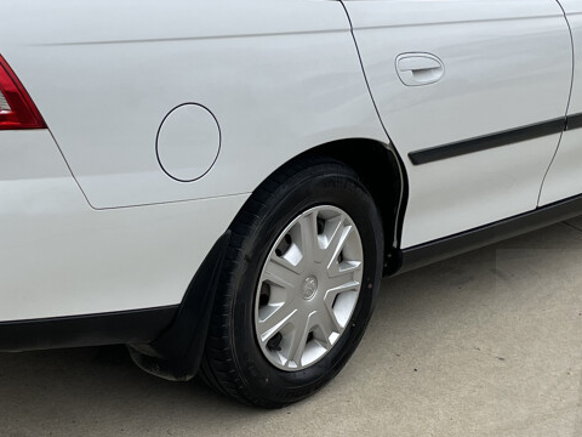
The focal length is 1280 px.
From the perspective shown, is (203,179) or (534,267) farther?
(534,267)

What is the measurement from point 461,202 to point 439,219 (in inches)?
3.9

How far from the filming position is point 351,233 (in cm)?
347

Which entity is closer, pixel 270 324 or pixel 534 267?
pixel 270 324

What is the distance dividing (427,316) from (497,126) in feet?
2.30

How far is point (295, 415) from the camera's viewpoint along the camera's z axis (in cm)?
345

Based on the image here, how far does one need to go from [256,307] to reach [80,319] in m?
0.53

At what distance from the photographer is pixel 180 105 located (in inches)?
113

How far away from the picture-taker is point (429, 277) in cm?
451

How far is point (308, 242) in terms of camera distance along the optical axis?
3.34 meters

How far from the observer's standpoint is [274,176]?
318 centimetres

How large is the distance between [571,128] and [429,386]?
1.03 metres

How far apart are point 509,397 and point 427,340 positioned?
402 millimetres

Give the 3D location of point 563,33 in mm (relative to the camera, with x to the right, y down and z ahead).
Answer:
(838, -573, 4017)

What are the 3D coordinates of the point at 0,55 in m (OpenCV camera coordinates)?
(-0.60, -0.34, 2.60)

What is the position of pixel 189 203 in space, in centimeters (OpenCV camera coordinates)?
(-23, -3, 293)

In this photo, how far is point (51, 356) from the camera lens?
366 centimetres

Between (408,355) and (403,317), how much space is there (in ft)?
0.95

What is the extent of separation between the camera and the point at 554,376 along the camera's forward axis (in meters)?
3.79

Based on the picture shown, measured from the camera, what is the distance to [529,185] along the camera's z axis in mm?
4081
